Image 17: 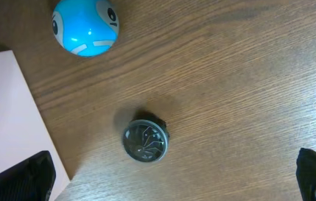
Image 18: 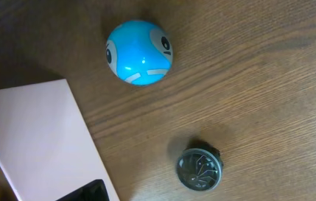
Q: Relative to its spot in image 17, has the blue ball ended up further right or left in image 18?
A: right
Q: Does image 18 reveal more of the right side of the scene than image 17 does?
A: no
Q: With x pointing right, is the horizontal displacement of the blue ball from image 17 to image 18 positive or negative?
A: positive
